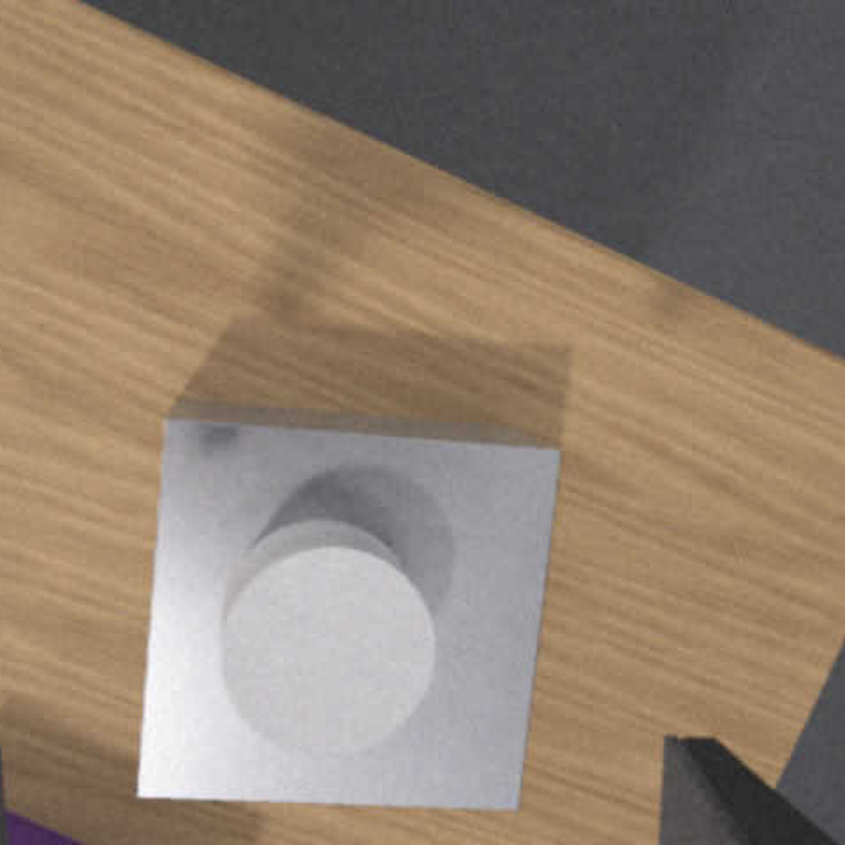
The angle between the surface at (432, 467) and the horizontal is 0 deg.
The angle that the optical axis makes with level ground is 78 deg.
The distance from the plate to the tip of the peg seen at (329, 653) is 2.5 centimeters.
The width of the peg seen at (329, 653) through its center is 4.2 centimeters.
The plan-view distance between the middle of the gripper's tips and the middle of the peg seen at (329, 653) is 0.6 centimeters.
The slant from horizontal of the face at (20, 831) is 90 deg.
